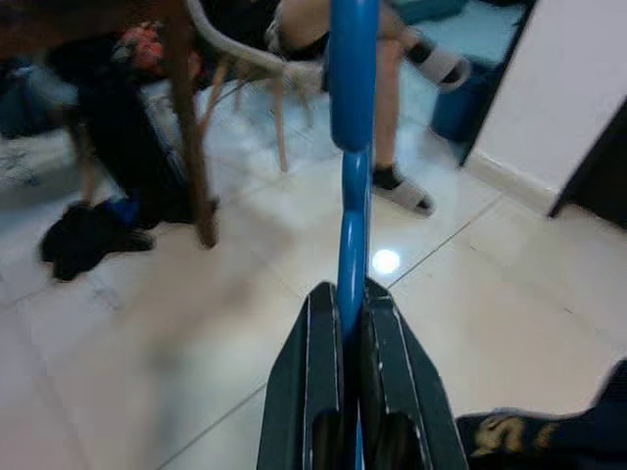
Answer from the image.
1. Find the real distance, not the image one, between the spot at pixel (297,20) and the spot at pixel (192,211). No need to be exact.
0.59m
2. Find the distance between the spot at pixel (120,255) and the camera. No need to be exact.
1.08m
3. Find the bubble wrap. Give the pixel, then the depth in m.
I can't find the bubble wrap in this picture.
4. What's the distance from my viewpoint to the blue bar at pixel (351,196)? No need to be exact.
0.11m
